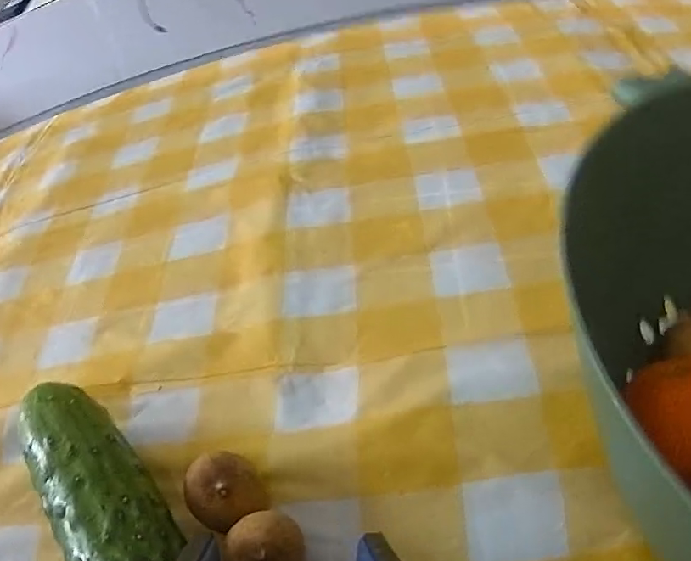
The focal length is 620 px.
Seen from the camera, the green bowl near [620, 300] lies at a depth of 0.184 metres.
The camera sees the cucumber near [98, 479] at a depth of 0.179 metres.
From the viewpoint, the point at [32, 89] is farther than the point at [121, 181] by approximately 1.226 metres.
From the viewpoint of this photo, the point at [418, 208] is 0.291 metres away.
